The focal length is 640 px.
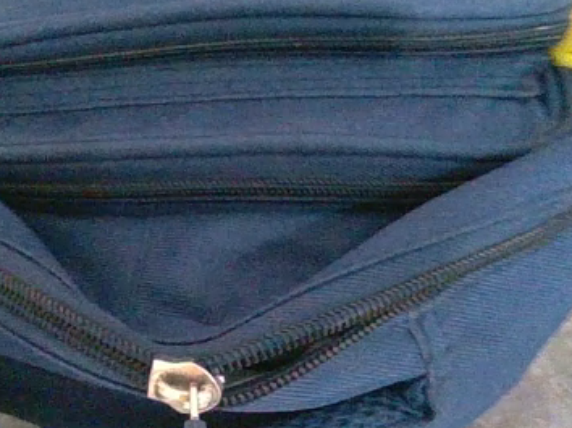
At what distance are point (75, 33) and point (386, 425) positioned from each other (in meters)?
0.127

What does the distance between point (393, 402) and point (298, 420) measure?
25 millimetres

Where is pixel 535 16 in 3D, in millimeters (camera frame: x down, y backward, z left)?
(-57, -201, -72)

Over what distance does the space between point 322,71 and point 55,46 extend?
73 mm

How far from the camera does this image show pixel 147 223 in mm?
179

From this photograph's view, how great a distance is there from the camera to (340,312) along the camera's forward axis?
129 millimetres

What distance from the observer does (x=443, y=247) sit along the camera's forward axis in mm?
143

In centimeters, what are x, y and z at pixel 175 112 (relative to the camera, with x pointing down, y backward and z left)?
(-2.7, -17.2, 3.0)

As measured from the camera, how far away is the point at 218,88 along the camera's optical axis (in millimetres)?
178

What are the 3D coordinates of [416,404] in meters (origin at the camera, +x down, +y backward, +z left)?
(0.047, -0.158, -0.032)

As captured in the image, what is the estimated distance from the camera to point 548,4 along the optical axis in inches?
8.00

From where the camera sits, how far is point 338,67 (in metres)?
0.187

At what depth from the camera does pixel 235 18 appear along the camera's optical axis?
0.174 m

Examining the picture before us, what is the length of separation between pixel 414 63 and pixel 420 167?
0.032 m

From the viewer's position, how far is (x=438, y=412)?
0.160 metres

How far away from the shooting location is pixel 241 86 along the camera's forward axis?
0.179m
